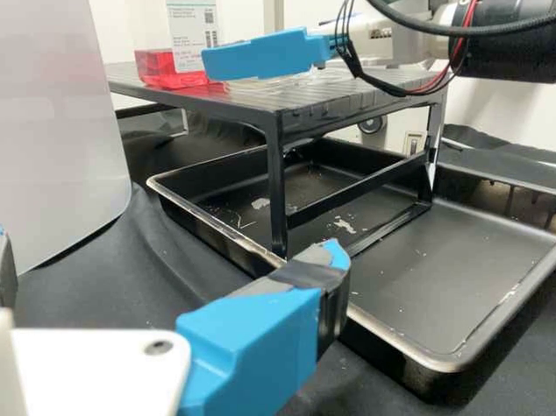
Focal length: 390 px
### Tell me if pixel (260, 228) is farther away than pixel (203, 90).
[A] Yes
[B] No
A

### Tell me if pixel (520, 209) is farther away than pixel (61, 284).
[A] Yes
[B] No
A

### Tell me if pixel (310, 89) is farther away than pixel (81, 200).
[A] No
[B] Yes
A

